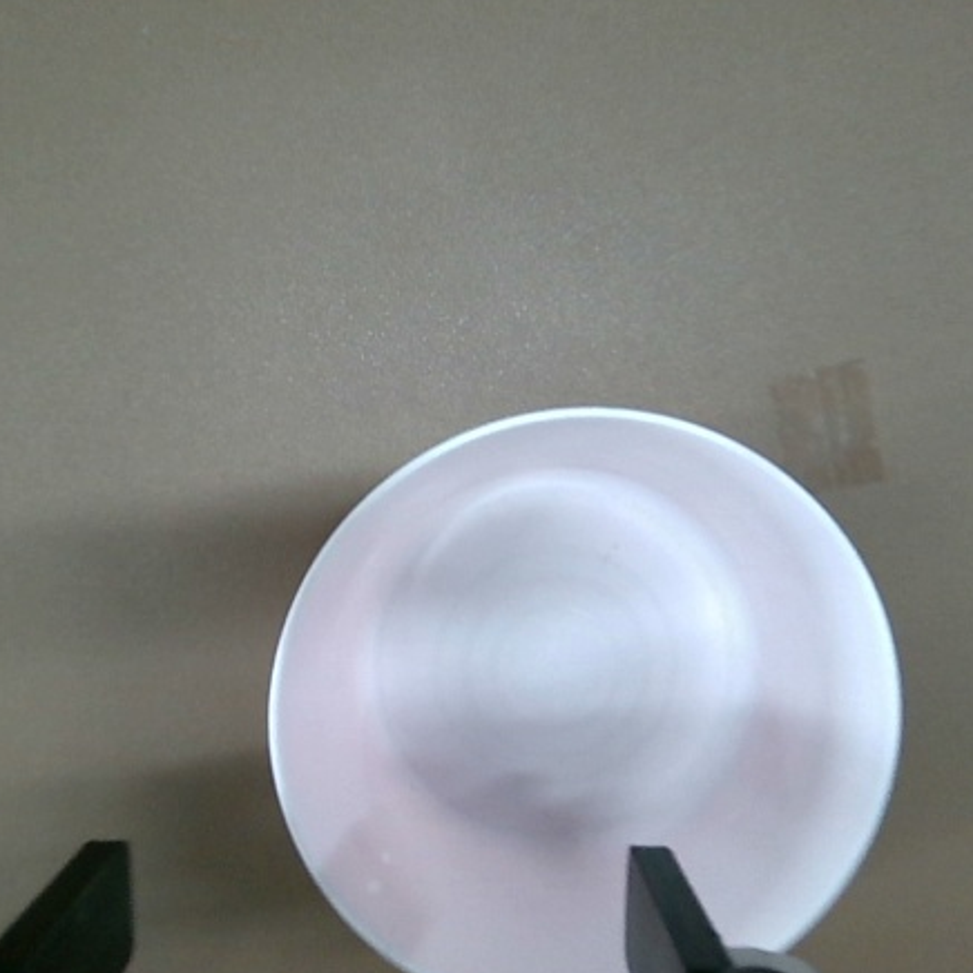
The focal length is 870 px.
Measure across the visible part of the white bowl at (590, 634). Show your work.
Physical span ≈ 12.7 cm
Edges: (293, 838), (868, 582)
Apparent span = √((868 − 293)² + (838 − 582)²) = 629 px
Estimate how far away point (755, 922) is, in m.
0.183
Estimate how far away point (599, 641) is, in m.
0.206
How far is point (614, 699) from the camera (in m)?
0.207
